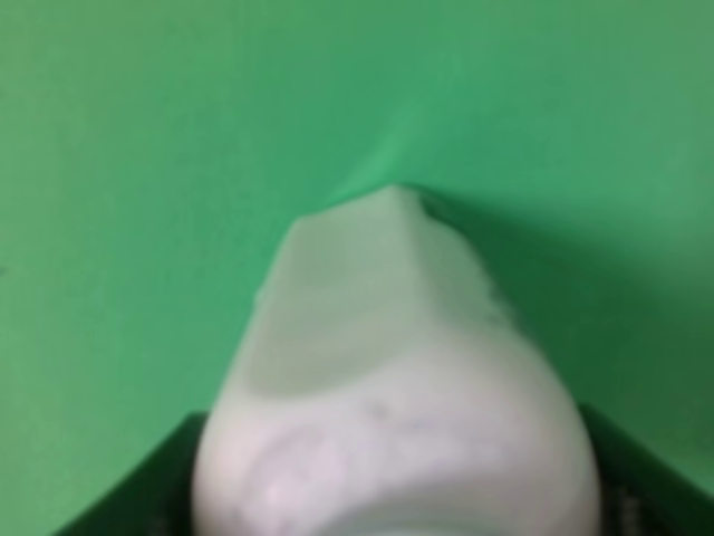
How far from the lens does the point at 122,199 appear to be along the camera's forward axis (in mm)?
192

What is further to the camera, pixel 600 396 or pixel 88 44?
pixel 600 396

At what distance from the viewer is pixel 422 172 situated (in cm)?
19.0

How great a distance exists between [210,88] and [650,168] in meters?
0.122

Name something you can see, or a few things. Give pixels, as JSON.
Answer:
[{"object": "white bottle", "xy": [392, 391]}]

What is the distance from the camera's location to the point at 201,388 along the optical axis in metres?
0.210

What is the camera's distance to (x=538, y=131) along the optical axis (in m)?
0.186

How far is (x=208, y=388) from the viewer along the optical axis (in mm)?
210

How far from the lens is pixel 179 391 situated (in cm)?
21.0

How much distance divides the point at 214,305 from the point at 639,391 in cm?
13.2

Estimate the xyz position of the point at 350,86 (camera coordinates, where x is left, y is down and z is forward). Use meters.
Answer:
(0.002, -0.049, 0.183)

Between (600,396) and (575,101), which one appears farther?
(600,396)

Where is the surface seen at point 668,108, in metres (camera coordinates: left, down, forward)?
(-0.083, -0.043, 0.185)

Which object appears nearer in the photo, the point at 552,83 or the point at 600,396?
the point at 552,83

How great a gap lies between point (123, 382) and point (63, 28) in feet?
0.334

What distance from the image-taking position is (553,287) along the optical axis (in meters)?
0.200

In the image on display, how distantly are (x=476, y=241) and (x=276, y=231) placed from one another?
2.27 inches

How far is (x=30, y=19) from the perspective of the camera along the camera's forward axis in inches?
7.00
